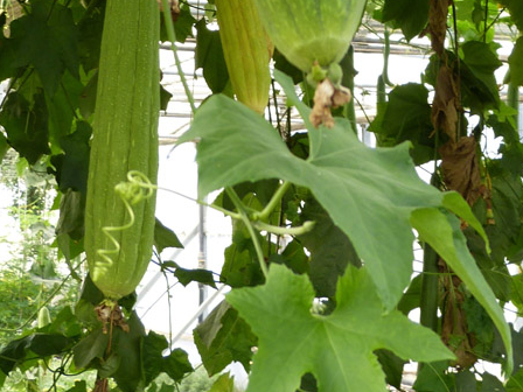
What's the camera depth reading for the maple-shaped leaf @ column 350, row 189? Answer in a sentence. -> Its depth is about 0.90 meters.
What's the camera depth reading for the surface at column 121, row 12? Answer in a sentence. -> Its depth is about 1.26 meters.
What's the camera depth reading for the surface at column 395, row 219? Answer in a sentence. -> Its depth is about 0.90 meters.
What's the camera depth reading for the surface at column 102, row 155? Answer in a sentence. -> Its depth is about 1.26 meters.
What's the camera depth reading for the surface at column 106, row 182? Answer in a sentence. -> Its depth is about 1.25 meters.
